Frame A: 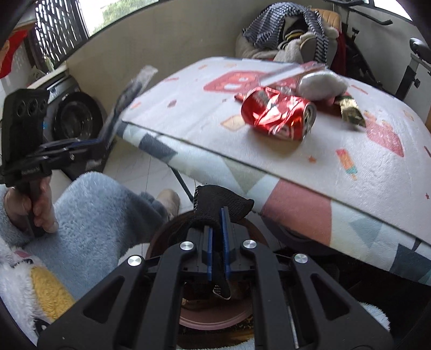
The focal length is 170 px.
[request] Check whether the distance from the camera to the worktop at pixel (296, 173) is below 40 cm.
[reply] yes
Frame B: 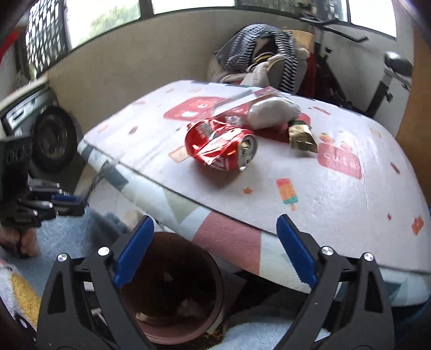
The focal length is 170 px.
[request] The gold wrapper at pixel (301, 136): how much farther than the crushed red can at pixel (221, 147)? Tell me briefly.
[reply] Roughly 3.6 cm.
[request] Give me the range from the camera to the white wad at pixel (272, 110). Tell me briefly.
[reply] 28.8 cm.
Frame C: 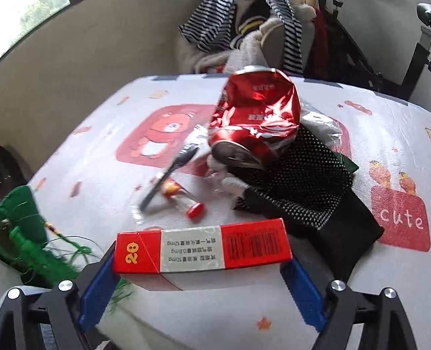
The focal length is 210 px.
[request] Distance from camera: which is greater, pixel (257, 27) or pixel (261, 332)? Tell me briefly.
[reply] Pixel (257, 27), I'd say.
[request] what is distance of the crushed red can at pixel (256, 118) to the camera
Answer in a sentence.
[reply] The crushed red can at pixel (256, 118) sits about 17.3 cm away.
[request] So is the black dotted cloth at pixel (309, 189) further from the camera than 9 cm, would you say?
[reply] yes
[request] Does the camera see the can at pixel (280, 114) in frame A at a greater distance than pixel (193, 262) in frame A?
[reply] yes
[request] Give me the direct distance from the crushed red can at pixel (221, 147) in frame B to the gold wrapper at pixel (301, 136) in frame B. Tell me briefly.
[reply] Roughly 15.2 cm in a straight line.
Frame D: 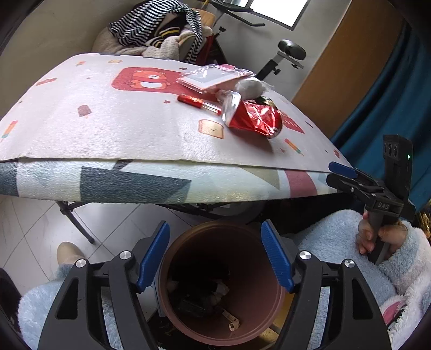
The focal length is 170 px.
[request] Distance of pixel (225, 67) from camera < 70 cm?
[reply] yes
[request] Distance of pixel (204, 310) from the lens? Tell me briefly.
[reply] Depth: 34.3 cm.
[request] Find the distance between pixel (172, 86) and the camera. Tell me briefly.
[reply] Roughly 30.4 cm from the viewpoint.
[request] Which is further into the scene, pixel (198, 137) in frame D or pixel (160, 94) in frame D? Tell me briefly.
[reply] Pixel (160, 94) in frame D, I'd say.
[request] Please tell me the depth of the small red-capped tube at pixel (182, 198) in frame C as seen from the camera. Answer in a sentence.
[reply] Its depth is about 23.0 cm.
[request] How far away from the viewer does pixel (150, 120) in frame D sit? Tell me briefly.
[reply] About 20.7 cm from the camera.
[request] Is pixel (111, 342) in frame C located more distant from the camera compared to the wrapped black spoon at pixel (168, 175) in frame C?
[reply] no
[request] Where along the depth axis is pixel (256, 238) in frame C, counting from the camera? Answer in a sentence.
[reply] That's 9.3 cm.
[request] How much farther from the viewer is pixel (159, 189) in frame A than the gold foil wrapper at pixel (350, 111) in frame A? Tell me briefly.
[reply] Just about 68.3 cm.
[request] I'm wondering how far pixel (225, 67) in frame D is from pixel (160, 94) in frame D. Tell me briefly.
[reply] Roughly 18.8 cm.
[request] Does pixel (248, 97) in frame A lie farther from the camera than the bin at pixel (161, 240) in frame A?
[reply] no
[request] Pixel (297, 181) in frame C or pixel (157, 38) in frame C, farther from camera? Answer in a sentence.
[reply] Pixel (157, 38) in frame C is further.
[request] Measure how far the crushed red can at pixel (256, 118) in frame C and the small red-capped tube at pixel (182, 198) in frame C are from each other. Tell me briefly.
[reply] roughly 12.0 cm
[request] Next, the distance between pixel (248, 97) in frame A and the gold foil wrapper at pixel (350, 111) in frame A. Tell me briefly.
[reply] Estimated: 18.2 cm.
